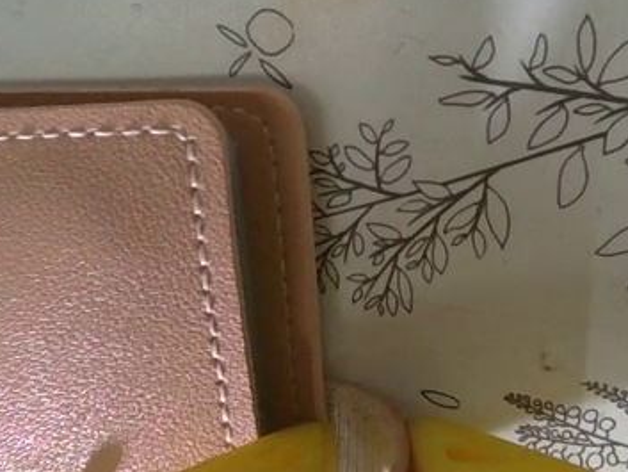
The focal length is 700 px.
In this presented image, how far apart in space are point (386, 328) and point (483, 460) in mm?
22

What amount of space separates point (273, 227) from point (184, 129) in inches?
0.69

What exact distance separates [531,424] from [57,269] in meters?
0.062

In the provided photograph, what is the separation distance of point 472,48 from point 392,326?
3.7 centimetres

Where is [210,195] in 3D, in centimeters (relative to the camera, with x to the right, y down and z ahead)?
(-1.1, -0.4, 7.4)

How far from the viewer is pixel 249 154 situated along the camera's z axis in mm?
81

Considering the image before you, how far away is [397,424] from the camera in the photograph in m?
0.094

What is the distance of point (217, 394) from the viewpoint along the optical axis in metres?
0.082

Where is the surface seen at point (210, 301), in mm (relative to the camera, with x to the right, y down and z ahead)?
(-11, 7, 78)

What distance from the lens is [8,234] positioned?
0.260 feet

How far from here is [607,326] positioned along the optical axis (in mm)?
84

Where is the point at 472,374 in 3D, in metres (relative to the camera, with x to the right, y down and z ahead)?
(0.021, 0.018, 0.092)

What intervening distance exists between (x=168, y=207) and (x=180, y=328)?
0.014m

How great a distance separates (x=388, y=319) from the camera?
9.2 centimetres

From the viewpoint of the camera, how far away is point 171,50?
0.286 feet

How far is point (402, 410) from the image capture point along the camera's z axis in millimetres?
97

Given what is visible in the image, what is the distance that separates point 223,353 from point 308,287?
0.046 feet

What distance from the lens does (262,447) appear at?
83 millimetres
